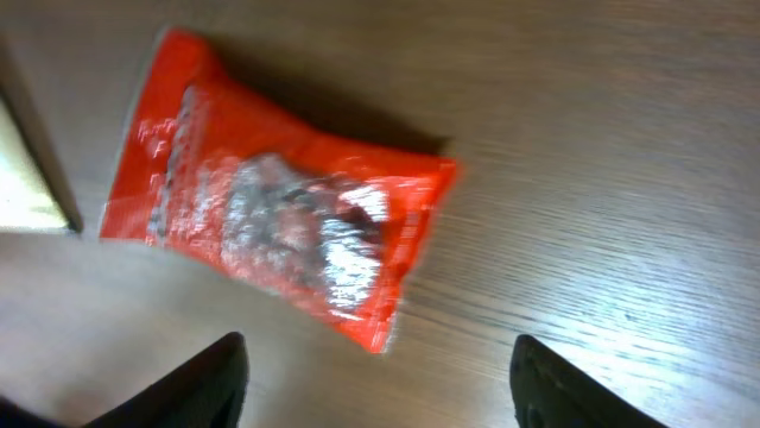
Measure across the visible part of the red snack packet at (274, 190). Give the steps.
Actual size: about 15.5 cm
Edge pixels: (129, 128), (417, 251)
Size in the image = sqrt((417 - 129)^2 + (251 - 128)^2) = 313 px
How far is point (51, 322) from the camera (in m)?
0.355
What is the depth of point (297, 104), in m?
0.187
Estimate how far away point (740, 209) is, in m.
0.148
